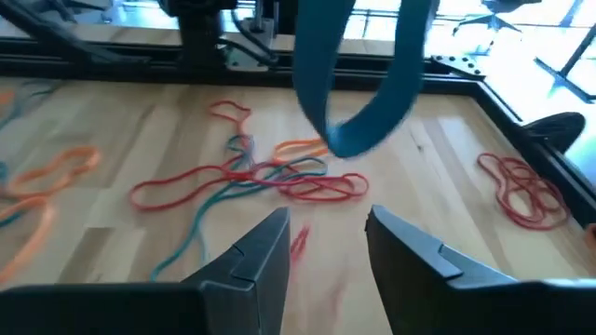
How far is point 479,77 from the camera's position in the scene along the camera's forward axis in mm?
411

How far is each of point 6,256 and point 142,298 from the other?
25.7cm

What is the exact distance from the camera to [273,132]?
0.325 m

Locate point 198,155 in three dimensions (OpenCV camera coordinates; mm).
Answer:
(-101, -12, 291)

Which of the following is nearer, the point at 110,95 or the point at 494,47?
the point at 110,95

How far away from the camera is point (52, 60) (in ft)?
1.218

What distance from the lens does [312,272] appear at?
8.37 inches

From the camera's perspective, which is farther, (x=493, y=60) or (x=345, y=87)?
(x=493, y=60)

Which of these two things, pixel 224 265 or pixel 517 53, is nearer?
pixel 224 265

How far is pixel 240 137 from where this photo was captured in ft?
1.030

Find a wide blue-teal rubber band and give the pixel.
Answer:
[358,94]

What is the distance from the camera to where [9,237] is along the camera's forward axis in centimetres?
21.5

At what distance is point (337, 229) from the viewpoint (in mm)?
240

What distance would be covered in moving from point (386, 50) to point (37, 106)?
0.461 metres

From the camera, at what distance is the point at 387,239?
0.084 metres

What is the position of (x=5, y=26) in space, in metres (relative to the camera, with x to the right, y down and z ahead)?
(-0.438, -0.208, 0.442)

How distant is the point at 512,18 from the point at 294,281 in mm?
3968

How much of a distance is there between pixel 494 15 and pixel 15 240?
387.7cm
